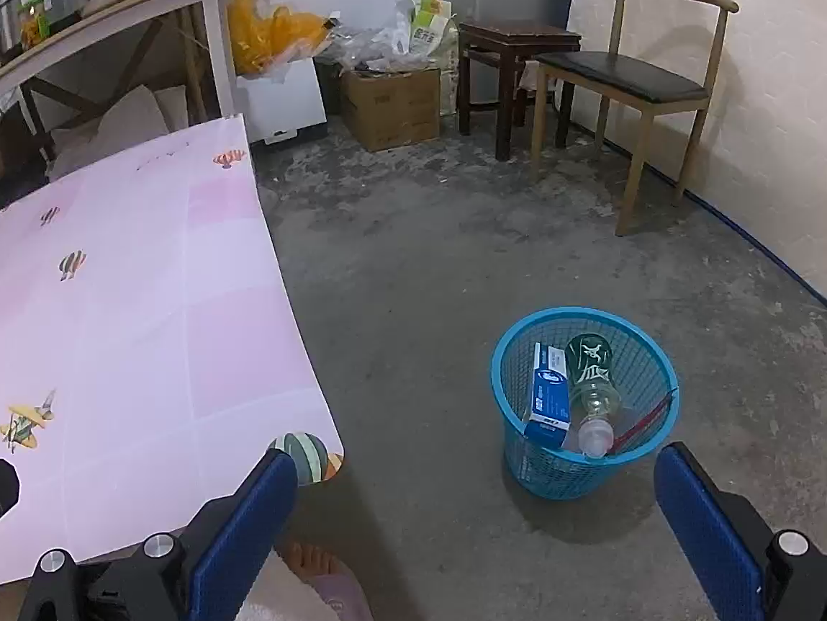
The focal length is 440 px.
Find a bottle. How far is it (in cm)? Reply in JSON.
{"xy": [586, 352], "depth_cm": 59.2}
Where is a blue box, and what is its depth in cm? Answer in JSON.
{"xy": [547, 418], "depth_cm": 46.6}
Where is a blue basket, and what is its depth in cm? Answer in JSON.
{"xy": [643, 375], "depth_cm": 60.7}
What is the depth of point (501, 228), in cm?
114.3
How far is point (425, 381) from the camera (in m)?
0.809
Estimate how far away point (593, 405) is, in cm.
50.2
